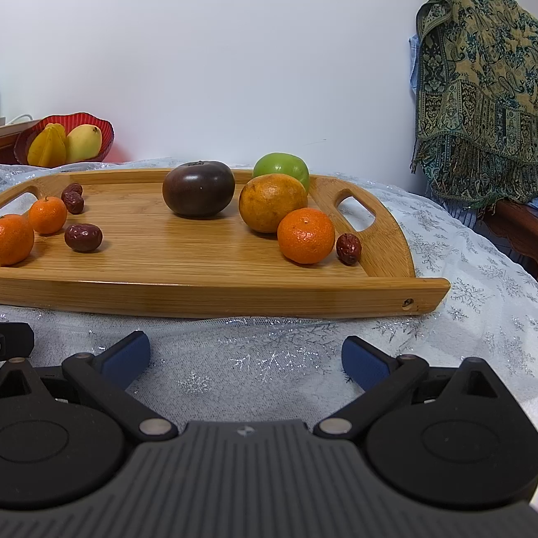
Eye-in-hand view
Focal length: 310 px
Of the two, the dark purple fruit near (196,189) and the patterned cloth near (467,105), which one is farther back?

the patterned cloth

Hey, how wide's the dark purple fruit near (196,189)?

64 mm

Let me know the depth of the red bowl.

476 mm

